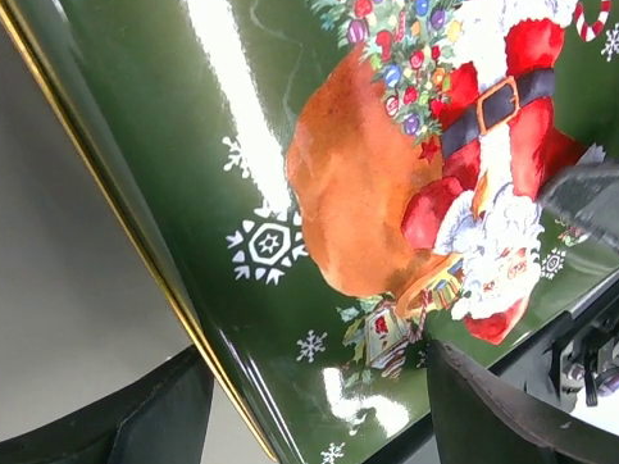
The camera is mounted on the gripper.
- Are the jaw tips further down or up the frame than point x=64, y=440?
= up
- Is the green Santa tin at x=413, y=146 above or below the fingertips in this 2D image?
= above
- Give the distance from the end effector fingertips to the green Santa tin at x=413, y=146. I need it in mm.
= 66
